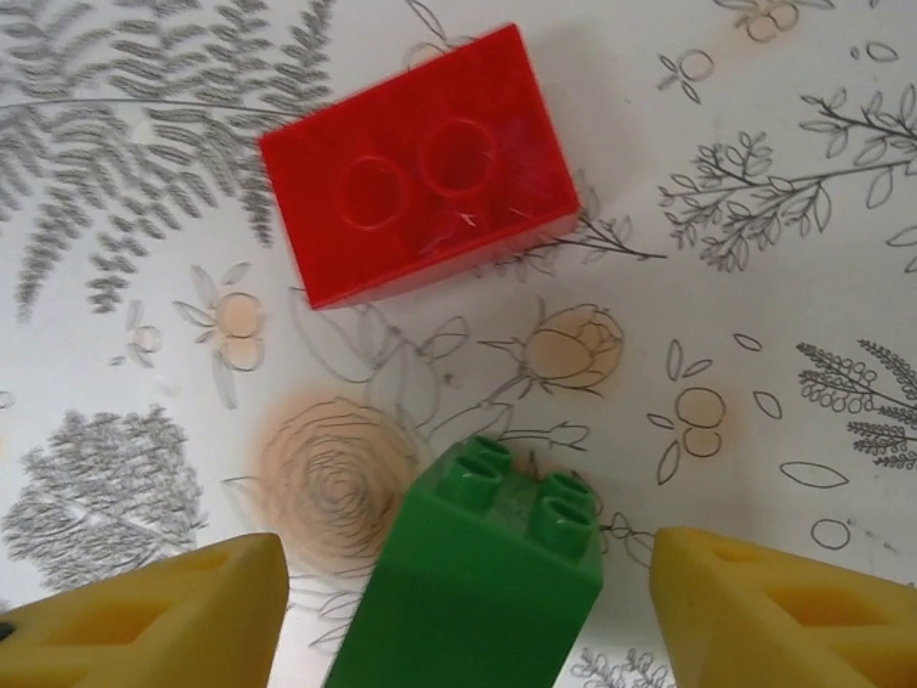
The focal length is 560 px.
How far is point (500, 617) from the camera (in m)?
0.081
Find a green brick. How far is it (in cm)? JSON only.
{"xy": [482, 591], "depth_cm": 8.1}
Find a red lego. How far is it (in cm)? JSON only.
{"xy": [431, 175], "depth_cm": 9.2}
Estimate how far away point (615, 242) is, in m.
0.107
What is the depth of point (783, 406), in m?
0.102
